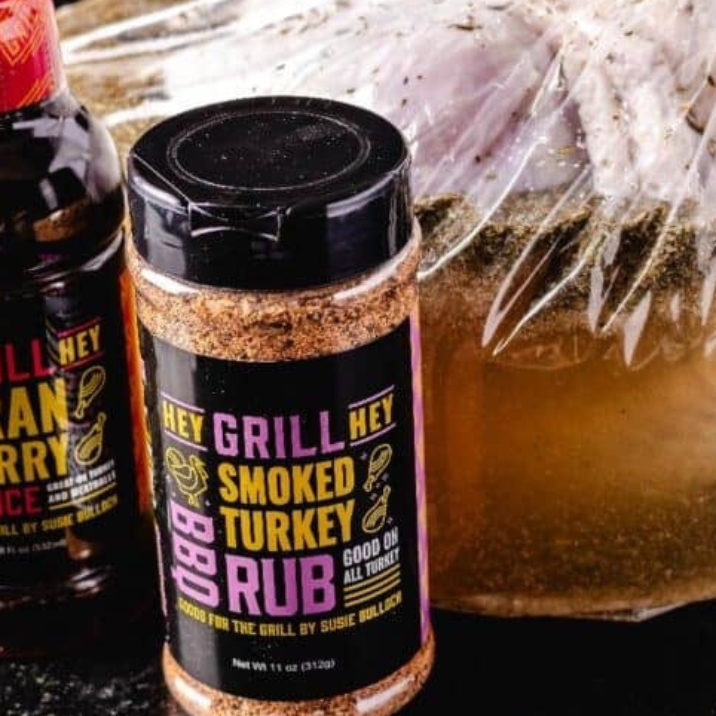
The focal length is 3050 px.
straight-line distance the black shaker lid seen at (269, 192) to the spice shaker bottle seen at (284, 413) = 2.2 inches.
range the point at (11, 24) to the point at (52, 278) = 2.6 inches.
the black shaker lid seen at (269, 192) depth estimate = 28.4 inches.
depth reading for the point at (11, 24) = 29.5 inches.
